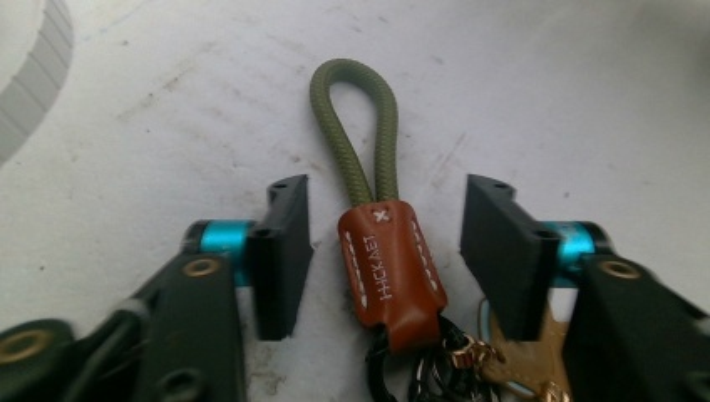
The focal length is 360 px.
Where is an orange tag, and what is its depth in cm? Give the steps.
Pixel: (396, 285)
Edge pixels: (378, 203), (411, 348)
Size in the image = √((411 − 378)² + (348 − 203)²) = 149 px
Actual size ≈ 4.1 cm
Depth = focal length × actual size / size in the image = 360 × 4.1 / 149 = 9.9 cm
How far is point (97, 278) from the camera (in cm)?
9.6
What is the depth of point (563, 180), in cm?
14.0
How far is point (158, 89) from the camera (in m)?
0.129
